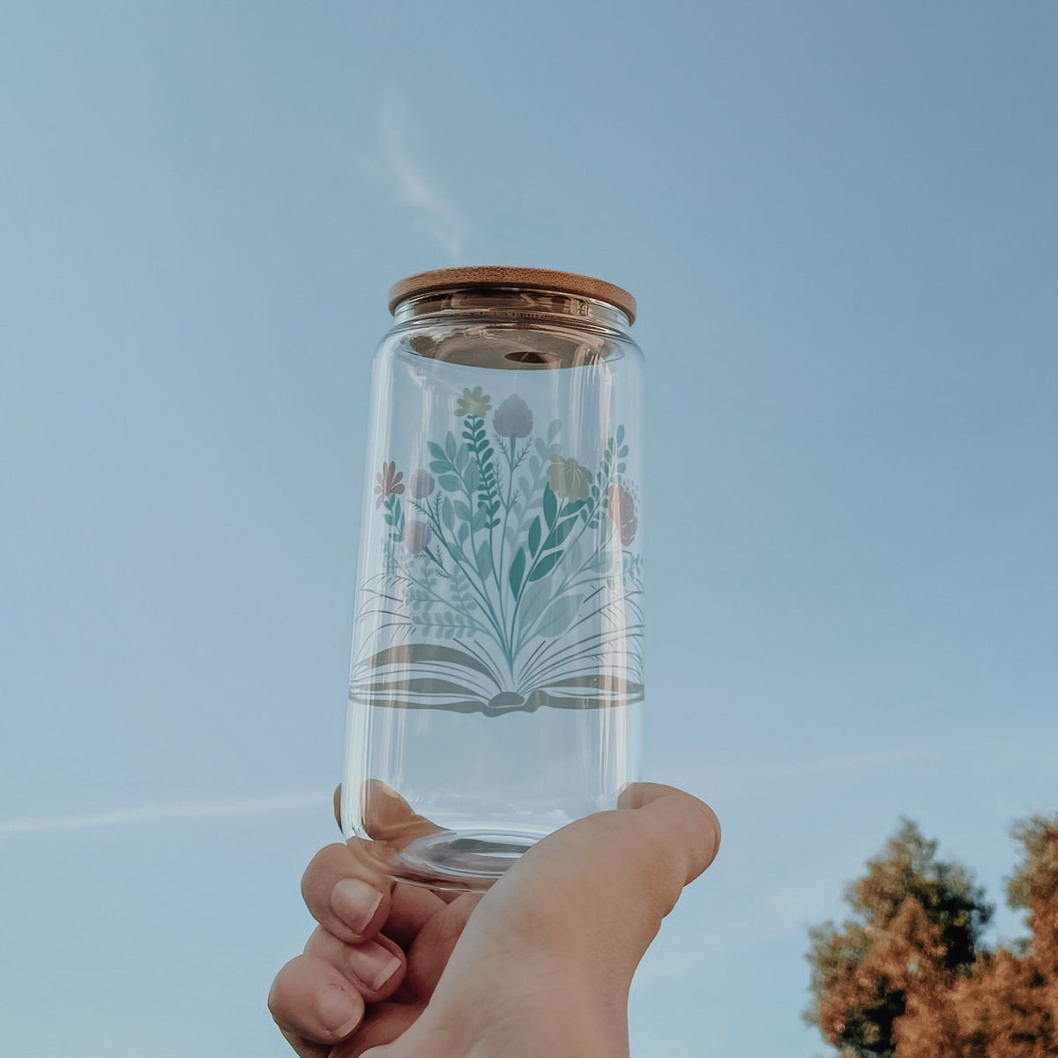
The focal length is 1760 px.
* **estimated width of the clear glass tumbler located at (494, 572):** 0.072 meters.
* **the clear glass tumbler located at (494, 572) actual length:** 0.157 meters.
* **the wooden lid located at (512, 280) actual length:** 0.062 meters.
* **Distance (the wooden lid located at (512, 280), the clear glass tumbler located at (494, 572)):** 0.074 meters.
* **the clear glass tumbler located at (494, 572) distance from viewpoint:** 0.446 meters.
